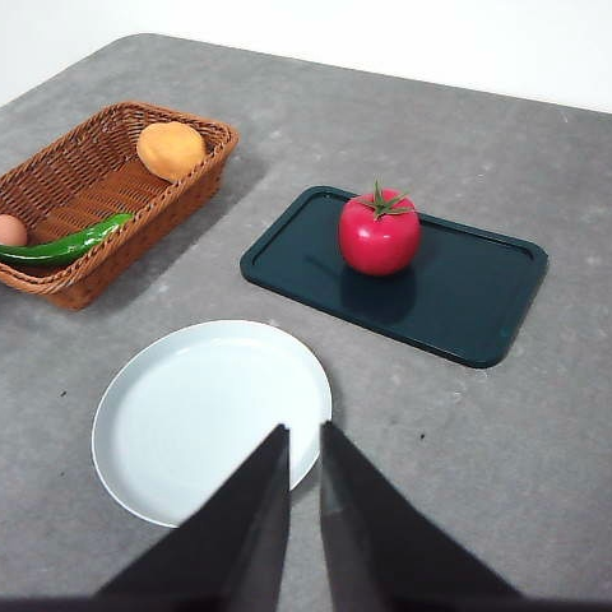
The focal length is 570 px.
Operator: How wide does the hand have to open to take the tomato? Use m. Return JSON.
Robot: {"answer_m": 0.076}
